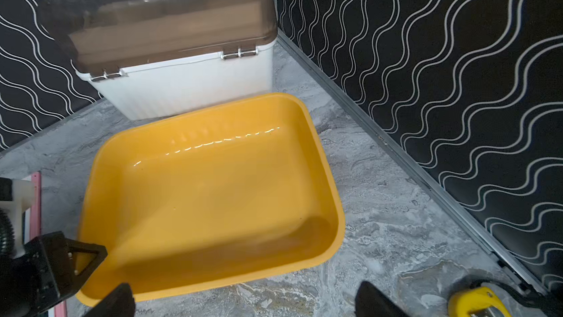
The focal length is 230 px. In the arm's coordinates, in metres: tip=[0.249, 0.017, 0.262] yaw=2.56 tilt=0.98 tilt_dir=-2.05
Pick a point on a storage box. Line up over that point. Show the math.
Storage box: at (213, 194)
Spot straight below the gripper: (276, 301)
Gap right in the picture ~ -0.102 m
Gap up in the picture ~ 0.153 m
Picture right, in the arm's axes = (cos(yaw), sin(yaw)) = (cos(2.56), sin(2.56)) = (-0.836, 0.549)
Picture up, in the arm's axes = (-sin(yaw), cos(yaw)) = (-0.549, -0.836)
Move = gap right * picture right + gap up * picture up = -0.102 * (-0.836, 0.549) + 0.153 * (-0.549, -0.836) = (0.001, -0.184) m
Target = tip + move = (0.249, 0.017) + (0.001, -0.184) = (0.250, -0.167) m
Length of the move = sqrt(0.001**2 + (-0.184)**2) = 0.184 m
Lined up before the move (within 0.02 m)? 0.184 >= 0.02, so no
